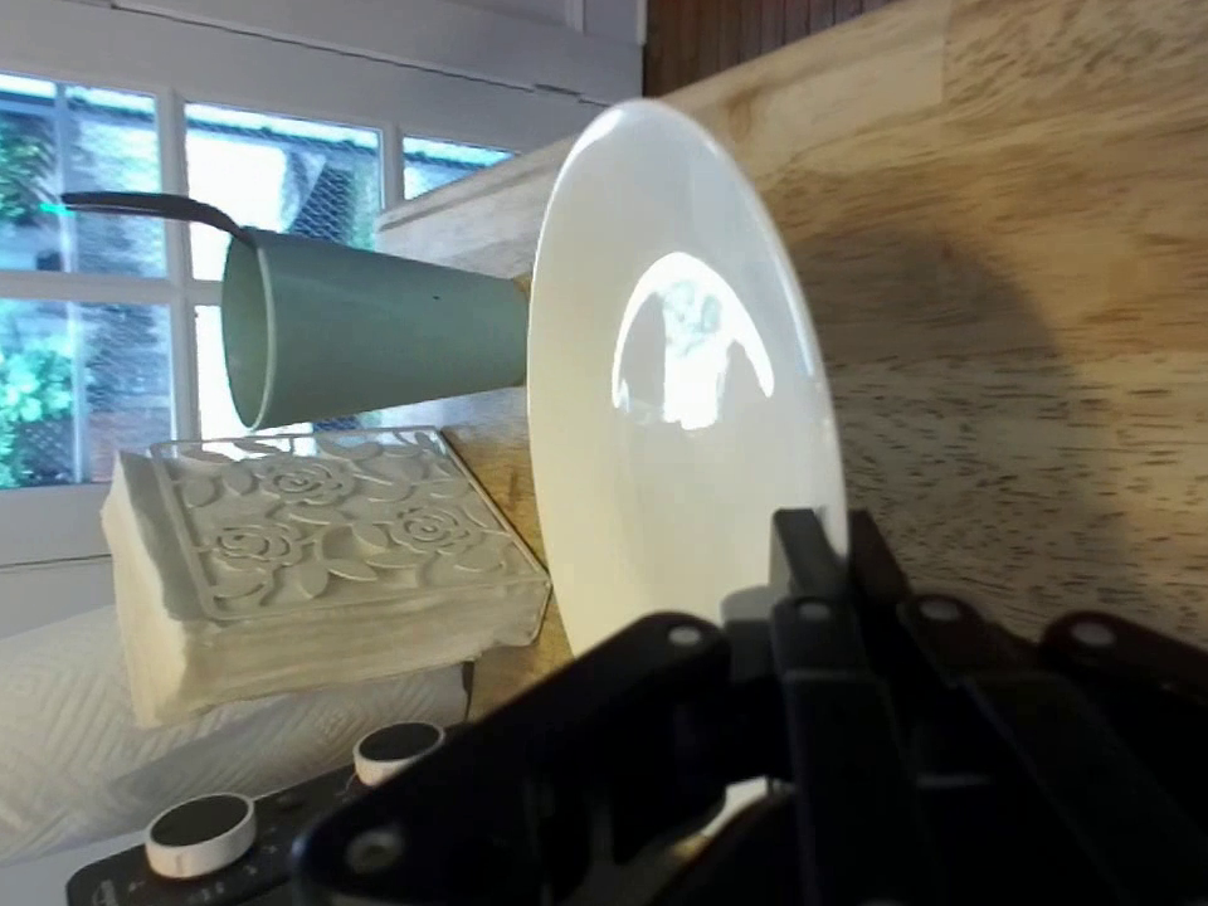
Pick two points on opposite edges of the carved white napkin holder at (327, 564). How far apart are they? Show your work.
Actual size ≈ 17.7 cm
Edges: (116, 593), (500, 513)
Apparent size = sqrt((500 - 116)^2 + (593 - 513)^2) = 392 px
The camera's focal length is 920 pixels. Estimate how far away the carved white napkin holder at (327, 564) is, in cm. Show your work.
Depth = focal length * actual size / apparent size = 920 * 17.7 / 392 = 41.5 cm
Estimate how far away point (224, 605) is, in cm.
37.2
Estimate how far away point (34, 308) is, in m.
1.36
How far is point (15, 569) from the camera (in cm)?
139.1
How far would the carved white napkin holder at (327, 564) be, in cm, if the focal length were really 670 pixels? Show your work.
Depth = focal length * actual size / apparent size = 670 * 17.7 / 392 = 30.3 cm
